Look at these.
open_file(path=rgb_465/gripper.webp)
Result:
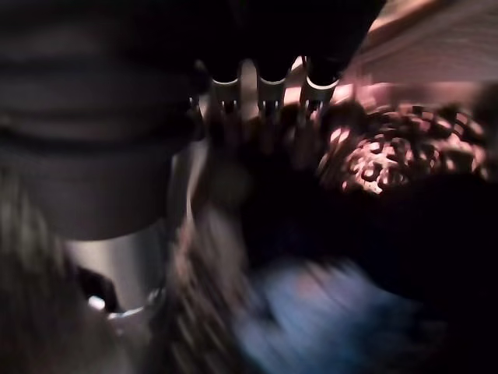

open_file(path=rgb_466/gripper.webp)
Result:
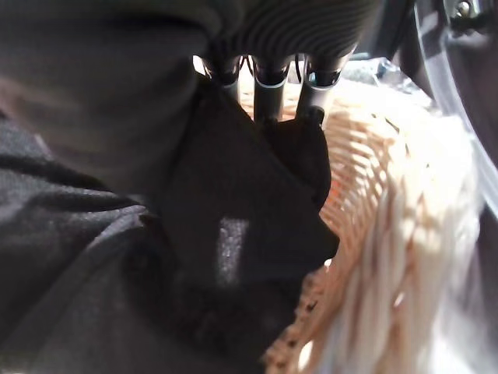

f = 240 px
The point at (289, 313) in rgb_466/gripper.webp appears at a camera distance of 10.2 centimeters.
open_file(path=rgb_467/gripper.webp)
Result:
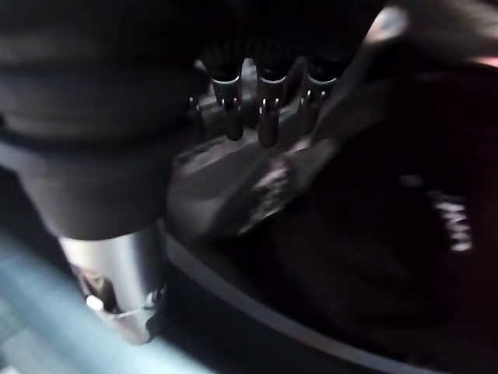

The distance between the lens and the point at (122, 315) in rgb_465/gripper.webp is 10.4 centimeters.
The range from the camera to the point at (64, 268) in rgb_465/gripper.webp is 16.0 centimeters.
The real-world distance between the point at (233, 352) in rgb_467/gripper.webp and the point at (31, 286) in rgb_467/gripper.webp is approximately 11.0 centimeters.
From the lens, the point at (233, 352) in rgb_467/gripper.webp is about 11.9 centimeters away.
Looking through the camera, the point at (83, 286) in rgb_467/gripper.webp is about 8.0 centimeters away.
